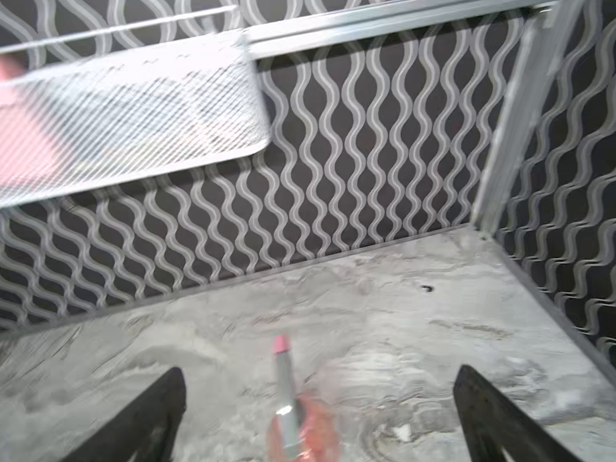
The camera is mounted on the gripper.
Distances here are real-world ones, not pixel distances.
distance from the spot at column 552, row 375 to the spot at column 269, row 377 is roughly 41.9 cm
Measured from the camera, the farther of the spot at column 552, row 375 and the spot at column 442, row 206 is the spot at column 442, row 206.
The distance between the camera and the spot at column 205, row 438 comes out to 39.5 cm.
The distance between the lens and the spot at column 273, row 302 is 54.1 cm.
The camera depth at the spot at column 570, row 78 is 36.8 cm.
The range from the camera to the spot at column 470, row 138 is 50.2 cm.
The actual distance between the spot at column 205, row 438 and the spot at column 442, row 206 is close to 58.7 cm.
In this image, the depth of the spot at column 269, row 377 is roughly 44.0 cm.
